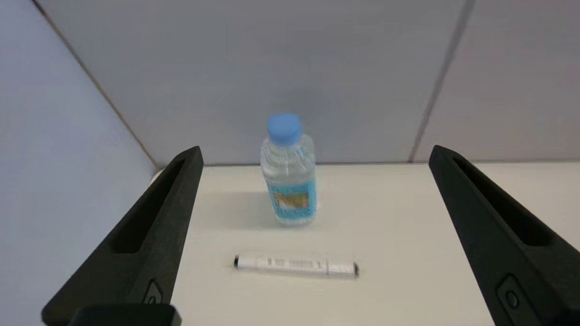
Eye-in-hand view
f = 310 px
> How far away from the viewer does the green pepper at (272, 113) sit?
not visible
> Point to a thin white marker pen, then give the depth in cm.
(295, 265), 37.9 cm
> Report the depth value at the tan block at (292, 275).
not visible
> Say the depth of point (251, 79).
roughly 36.1 cm
